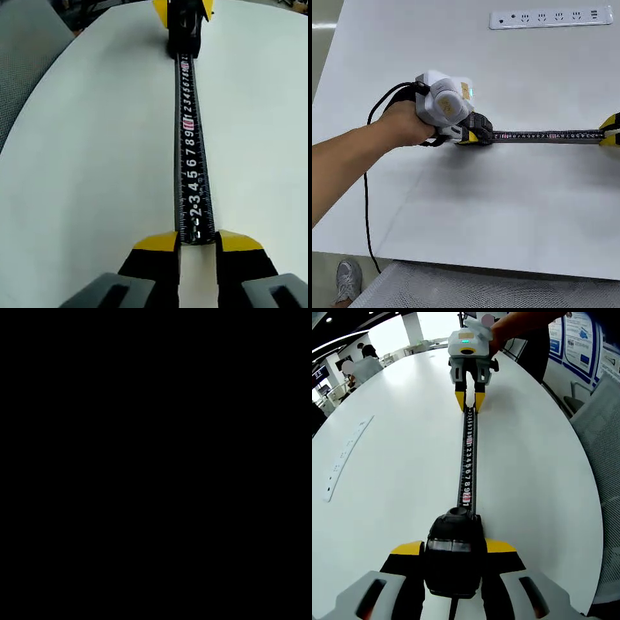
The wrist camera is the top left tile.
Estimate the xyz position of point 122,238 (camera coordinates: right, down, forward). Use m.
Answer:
(-0.027, 0.066, 0.135)

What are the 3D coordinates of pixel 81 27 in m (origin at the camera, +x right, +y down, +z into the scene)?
(-0.514, -0.780, 0.930)

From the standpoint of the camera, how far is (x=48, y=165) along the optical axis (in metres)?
0.18

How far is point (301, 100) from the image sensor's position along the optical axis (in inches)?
6.85

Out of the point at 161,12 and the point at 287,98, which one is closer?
the point at 287,98

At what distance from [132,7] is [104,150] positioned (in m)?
0.52

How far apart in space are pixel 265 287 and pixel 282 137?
6.11 inches

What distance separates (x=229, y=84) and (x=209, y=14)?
11.3 centimetres

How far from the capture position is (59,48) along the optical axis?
34.7 centimetres

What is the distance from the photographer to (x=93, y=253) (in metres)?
0.13

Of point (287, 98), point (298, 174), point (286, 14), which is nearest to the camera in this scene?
point (298, 174)

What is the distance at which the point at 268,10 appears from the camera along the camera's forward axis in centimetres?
37.4

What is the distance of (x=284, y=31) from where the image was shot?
28.6cm

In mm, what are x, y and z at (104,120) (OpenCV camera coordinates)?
(-56, -36, 200)

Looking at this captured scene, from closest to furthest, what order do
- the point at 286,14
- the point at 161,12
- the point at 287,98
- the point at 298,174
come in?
the point at 298,174, the point at 287,98, the point at 161,12, the point at 286,14

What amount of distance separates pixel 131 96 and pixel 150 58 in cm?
8.6

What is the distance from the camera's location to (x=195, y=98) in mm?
180

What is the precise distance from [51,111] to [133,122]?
13.1 cm

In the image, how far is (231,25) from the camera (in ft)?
0.99

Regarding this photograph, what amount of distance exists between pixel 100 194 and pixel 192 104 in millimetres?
119

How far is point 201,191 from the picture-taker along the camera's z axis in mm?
129

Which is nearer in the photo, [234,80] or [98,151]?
[98,151]

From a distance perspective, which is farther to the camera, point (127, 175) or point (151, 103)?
point (151, 103)
